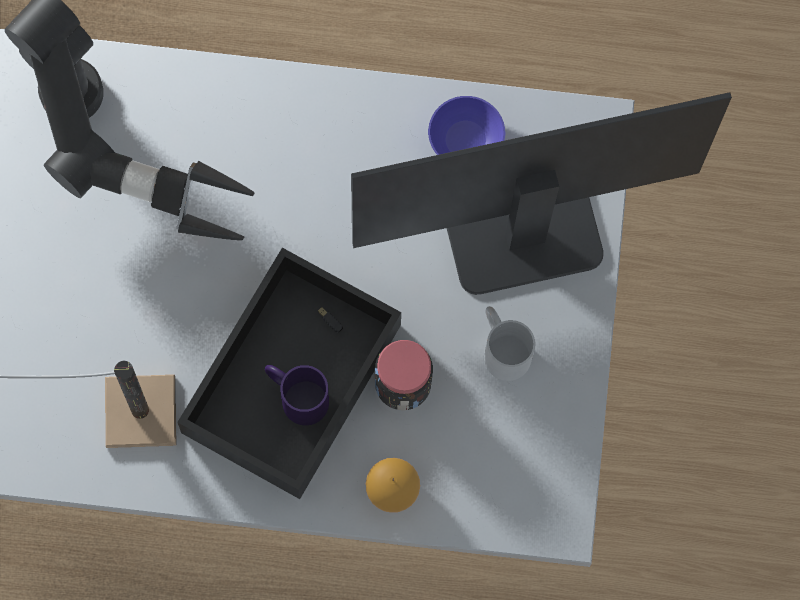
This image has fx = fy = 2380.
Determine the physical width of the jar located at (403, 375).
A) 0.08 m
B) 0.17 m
A
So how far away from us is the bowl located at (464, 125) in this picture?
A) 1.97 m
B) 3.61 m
B
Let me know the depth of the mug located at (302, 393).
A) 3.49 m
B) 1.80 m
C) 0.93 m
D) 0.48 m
A
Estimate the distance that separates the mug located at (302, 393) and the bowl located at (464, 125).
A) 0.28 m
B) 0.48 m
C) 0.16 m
B
